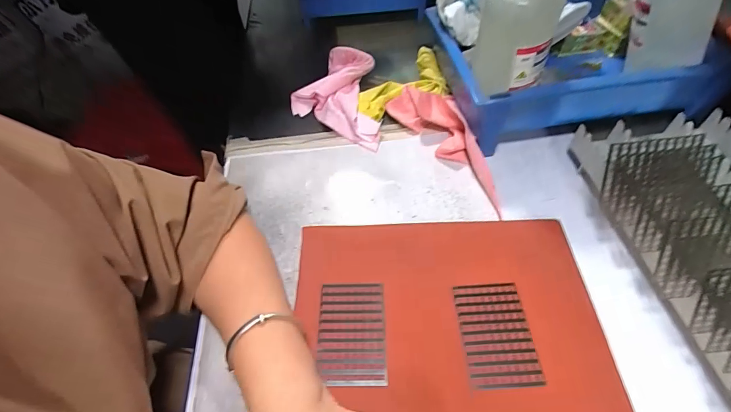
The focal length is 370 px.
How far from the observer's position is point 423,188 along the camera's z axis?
41.4 centimetres

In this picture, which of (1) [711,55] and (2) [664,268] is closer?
(2) [664,268]

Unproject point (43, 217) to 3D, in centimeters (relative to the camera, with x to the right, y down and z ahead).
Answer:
(-14.7, 0.5, 16.6)

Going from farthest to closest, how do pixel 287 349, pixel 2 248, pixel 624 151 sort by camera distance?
1. pixel 624 151
2. pixel 287 349
3. pixel 2 248

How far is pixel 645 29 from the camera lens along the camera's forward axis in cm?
40.0

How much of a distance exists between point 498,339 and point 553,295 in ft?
0.207

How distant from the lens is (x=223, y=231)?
0.299 meters

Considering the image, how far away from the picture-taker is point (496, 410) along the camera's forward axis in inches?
10.76

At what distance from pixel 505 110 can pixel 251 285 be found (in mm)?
304

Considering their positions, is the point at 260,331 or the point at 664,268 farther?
the point at 664,268

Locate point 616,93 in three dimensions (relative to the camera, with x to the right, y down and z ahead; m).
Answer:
(0.265, -0.119, 0.392)

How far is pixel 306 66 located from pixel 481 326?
1.070 metres

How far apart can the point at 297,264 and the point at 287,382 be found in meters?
0.135

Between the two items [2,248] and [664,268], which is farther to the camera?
[664,268]

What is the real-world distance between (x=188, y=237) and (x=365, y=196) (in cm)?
18.9

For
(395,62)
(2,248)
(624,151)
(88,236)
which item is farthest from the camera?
(395,62)

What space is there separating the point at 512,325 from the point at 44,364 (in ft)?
1.000

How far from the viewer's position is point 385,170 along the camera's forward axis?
1.444 ft

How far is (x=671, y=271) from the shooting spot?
28.8 cm

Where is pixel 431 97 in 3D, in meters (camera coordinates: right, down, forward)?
(0.082, -0.135, 0.459)

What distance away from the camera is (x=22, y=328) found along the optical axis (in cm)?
15.5

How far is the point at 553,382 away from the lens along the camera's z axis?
28.2 cm

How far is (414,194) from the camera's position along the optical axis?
0.410m
